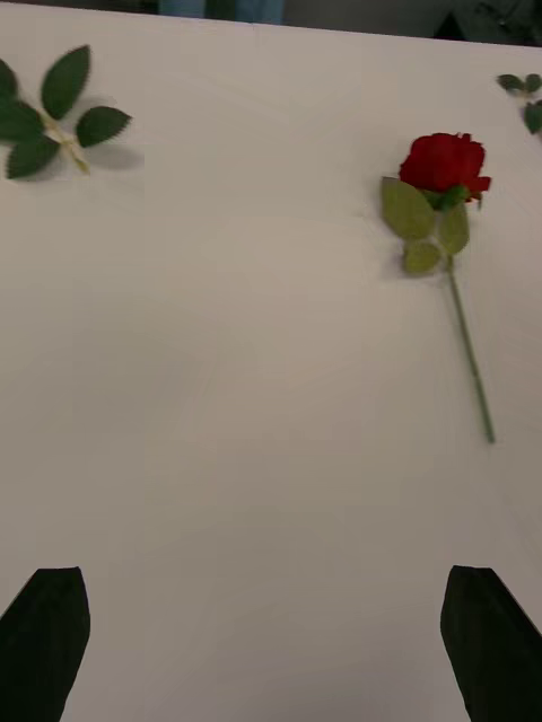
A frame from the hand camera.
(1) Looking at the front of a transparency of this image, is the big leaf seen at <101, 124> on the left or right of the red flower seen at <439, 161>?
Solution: Left
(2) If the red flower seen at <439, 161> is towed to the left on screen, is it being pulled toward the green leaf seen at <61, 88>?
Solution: Yes
